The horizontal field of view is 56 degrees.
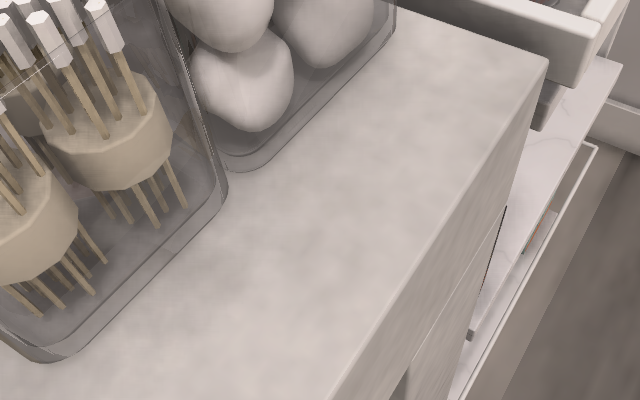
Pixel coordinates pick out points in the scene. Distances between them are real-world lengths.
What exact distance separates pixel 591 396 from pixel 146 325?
919 mm

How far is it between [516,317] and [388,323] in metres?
0.892

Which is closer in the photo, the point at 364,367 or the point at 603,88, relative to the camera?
the point at 364,367

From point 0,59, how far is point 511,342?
0.966 metres

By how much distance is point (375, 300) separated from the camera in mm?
182

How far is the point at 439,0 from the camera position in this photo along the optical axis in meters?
0.264

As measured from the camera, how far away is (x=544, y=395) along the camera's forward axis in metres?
0.936

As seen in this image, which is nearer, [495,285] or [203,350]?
[203,350]

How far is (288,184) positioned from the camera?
8.21 inches

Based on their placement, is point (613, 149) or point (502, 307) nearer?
point (502, 307)

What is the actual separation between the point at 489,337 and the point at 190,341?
0.766 meters

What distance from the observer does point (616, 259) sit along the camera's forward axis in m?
1.055

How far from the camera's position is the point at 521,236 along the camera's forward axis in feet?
1.961

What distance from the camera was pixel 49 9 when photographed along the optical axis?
0.141m

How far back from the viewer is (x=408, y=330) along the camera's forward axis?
0.225 metres

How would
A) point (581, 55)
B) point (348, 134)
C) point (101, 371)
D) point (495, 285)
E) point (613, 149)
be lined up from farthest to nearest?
point (613, 149) → point (495, 285) → point (581, 55) → point (348, 134) → point (101, 371)

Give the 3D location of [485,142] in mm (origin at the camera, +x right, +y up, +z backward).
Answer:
(58, 20, -212)

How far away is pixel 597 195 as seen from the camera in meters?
1.131

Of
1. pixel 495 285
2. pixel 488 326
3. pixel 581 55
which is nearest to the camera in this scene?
pixel 581 55

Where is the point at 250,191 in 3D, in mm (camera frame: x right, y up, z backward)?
(-24, 3, -208)

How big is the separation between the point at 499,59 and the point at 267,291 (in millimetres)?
128

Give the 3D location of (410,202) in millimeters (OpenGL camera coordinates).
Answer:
(30, -1, -200)

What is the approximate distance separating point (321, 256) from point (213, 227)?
0.125 ft
